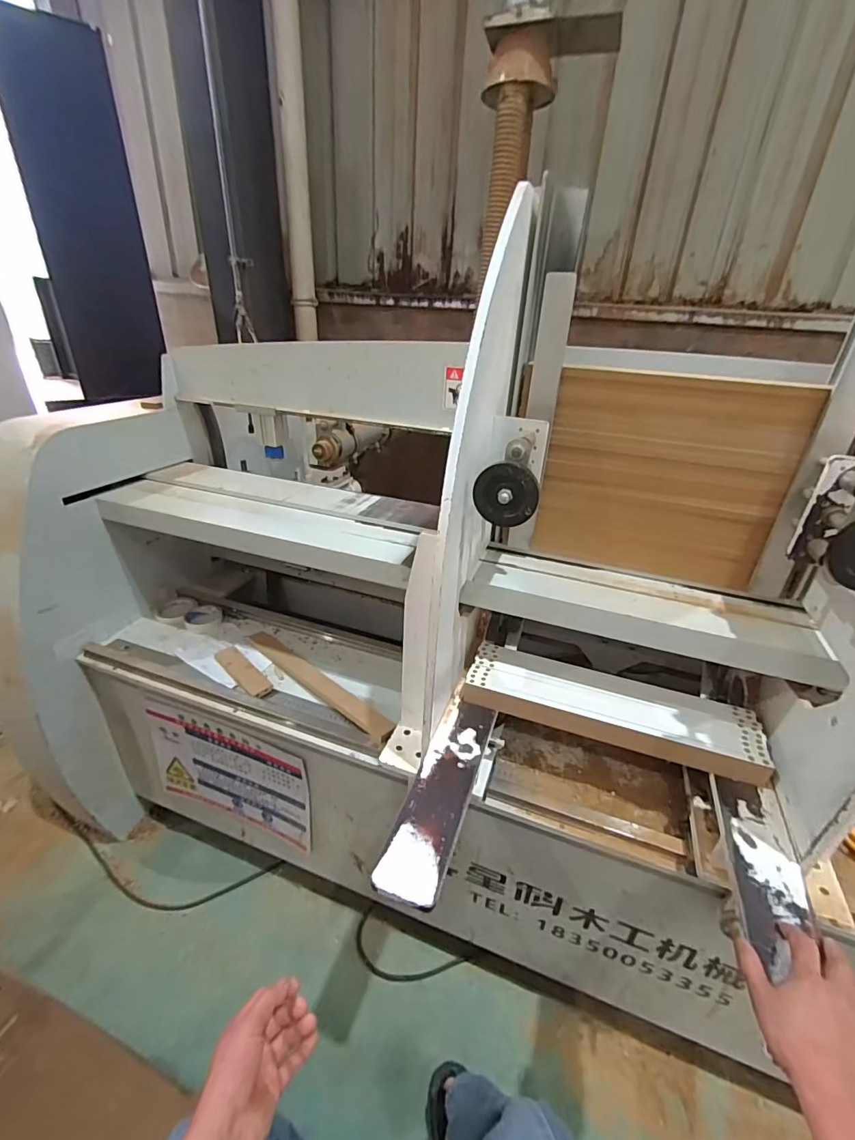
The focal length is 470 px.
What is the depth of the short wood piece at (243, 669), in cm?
94.6
